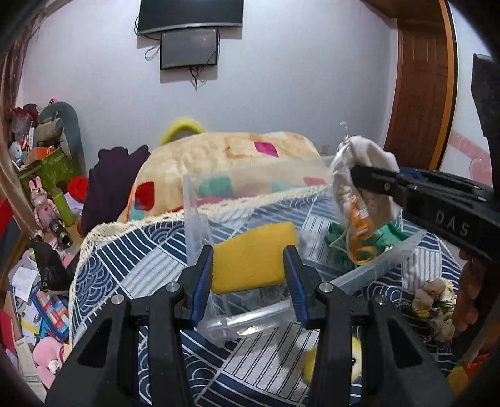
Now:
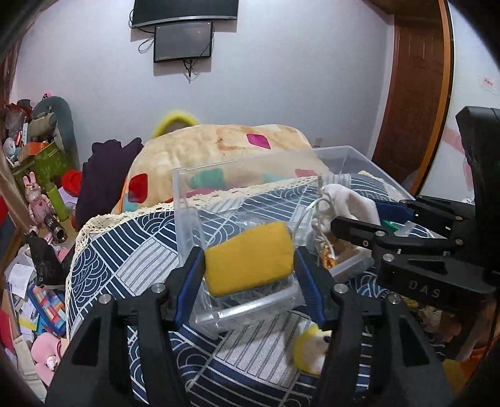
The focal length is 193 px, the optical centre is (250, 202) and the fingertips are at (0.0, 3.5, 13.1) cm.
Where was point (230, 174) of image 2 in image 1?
[238, 181]
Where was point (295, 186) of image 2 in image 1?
[305, 195]
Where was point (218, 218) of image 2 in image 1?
[228, 228]
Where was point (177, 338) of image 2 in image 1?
[183, 350]
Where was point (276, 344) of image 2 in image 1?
[286, 358]
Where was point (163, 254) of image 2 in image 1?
[170, 265]
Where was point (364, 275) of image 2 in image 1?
[374, 285]
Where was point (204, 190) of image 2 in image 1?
[213, 199]
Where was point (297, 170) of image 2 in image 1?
[306, 179]
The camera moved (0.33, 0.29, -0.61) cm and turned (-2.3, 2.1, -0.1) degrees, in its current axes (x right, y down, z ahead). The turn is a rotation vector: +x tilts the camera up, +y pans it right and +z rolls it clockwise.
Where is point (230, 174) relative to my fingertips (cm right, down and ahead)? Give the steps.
In image 1: (238, 181)
Lens distortion: small
Without the rotation = (238, 181) rotated by (2.3, -2.1, 0.1) degrees = (231, 173)
Parallax in x = 231 − 230 = 1 px, too small to triangulate
Estimated depth ≈ 23.1 cm
Right of the camera = (x − centre x) × depth ÷ focal length = (230 − 250) × 23.1 ÷ 193 = -2.4 cm
Down from the camera = (y − centre y) × depth ÷ focal length = (174 − 202) × 23.1 ÷ 193 = -3.4 cm
From the fingertips = (right, down, depth) − fingertips = (-2.4, -3.4, 23.1) − (0.0, 3.5, 13.1) = (-2.4, -6.9, 10.0) cm
If I closed now, would that point be between the fingertips? no
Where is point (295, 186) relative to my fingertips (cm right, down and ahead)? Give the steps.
In image 1: (305, 195)
Lens distortion: small
Without the rotation = (305, 195) rotated by (2.3, -2.1, 0.1) degrees = (298, 187)
Parallax in x = 298 − 295 = 3 px, too small to triangulate
Estimated depth ≈ 29.7 cm
Right of the camera ≈ 7.1 cm
Down from the camera ≈ -2.6 cm
From the fingertips = (right, down, depth) − fingertips = (7.1, -2.6, 29.7) − (0.0, 3.5, 13.1) = (7.1, -6.1, 16.6) cm
If I closed now, would that point be between the fingertips? no
